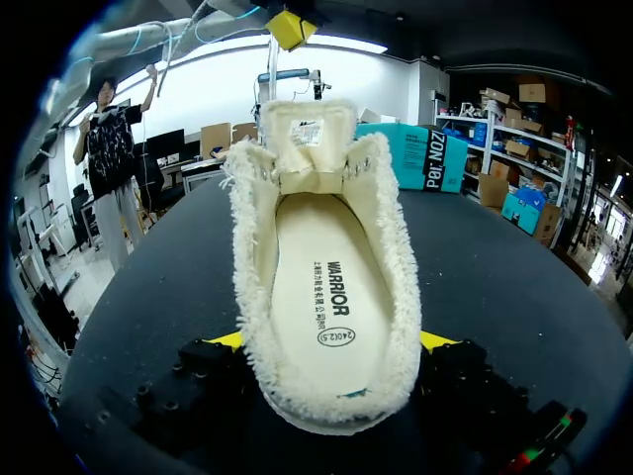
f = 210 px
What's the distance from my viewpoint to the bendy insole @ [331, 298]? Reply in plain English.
Measured from the camera, the bendy insole @ [331, 298] is 103 mm away.
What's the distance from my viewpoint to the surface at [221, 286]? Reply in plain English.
Measured from the camera, the surface at [221, 286] is 150 mm away.
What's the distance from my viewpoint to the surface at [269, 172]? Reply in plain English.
Measured from the camera, the surface at [269, 172] is 122 mm away.
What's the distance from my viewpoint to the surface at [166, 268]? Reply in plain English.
Measured from the camera, the surface at [166, 268] is 163 mm away.
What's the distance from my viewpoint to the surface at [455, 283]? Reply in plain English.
Measured from the camera, the surface at [455, 283] is 159 mm away.
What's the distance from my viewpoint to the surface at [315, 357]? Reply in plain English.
Measured from the camera, the surface at [315, 357] is 77 mm away.
